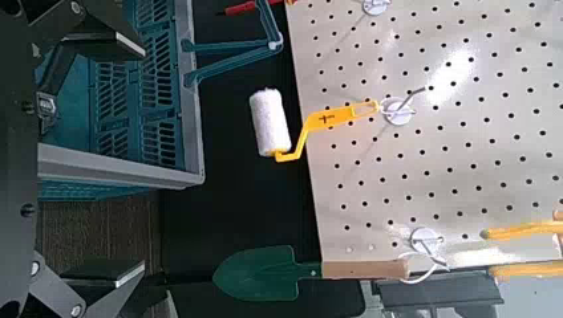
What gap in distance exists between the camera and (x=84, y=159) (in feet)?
0.587

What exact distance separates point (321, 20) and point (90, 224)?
436 millimetres

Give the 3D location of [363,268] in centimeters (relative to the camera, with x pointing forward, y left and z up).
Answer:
(29.9, -8.4, -11.3)

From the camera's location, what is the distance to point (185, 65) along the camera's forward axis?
34.6 centimetres

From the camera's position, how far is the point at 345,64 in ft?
1.401

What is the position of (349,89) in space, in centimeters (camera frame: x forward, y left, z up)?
(42.0, -9.8, 10.5)

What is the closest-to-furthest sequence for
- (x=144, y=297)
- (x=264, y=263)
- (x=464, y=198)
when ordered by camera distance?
1. (x=264, y=263)
2. (x=464, y=198)
3. (x=144, y=297)

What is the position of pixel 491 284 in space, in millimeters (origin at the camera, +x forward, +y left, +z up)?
(363, -266, -158)

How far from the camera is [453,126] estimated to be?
0.382 metres

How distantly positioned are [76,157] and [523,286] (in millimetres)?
495

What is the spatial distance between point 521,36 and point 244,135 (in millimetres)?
405

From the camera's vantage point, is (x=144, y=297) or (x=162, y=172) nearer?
(x=162, y=172)

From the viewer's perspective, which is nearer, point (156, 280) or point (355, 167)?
point (355, 167)

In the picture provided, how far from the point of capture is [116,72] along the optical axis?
1.217 feet

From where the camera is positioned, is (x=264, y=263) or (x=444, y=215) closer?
(x=264, y=263)

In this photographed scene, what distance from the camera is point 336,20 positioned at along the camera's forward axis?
17.36 inches

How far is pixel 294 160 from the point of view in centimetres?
43.1

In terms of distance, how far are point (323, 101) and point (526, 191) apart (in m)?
0.283

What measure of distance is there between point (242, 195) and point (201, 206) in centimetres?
7.0

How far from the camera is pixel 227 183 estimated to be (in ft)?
1.471

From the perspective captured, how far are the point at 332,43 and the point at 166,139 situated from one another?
0.282m

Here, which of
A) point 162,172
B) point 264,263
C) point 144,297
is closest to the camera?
point 162,172

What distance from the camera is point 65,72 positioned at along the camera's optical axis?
1.114ft
